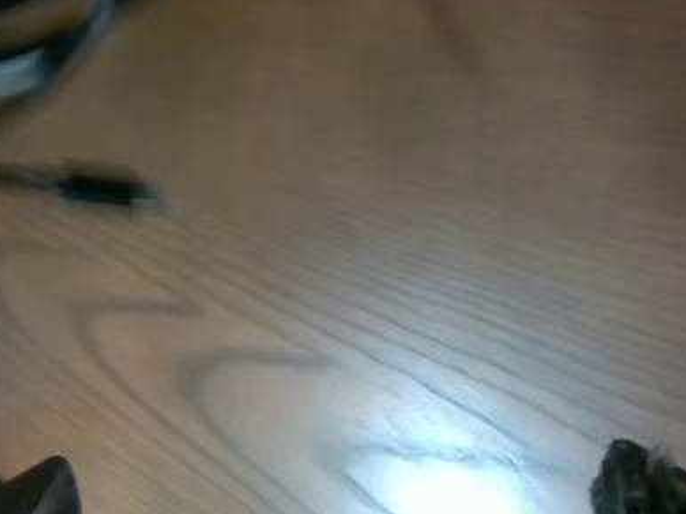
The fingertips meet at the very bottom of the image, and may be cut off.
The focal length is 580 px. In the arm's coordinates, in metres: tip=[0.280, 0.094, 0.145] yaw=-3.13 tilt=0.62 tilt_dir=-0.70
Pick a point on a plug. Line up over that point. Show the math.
Plug: at (108, 191)
Where the gripper would land: (509, 369)
Error right in the picture ≈ -0.233 m
Error up in the picture ≈ 0.088 m
Picture right, in the arm's axes = (cos(yaw), sin(yaw)) = (cos(-3.13), sin(-3.13)) = (-1.000, -0.012)
Picture up, in the arm's axes = (-sin(yaw), cos(yaw)) = (0.012, -1.000)
Move = error right × picture right + error up × picture up = -0.233 × (-1.000, -0.012) + 0.088 × (0.012, -1.000) = (0.234, -0.085) m
Target = tip + move = (0.280, 0.094) + (0.234, -0.085) = (0.514, 0.009) m
Length of the move = √(0.234² + (-0.085)²) = 0.249 m
Lined up before the move (within 0.02 m)? 0.249 ≥ 0.02, so no
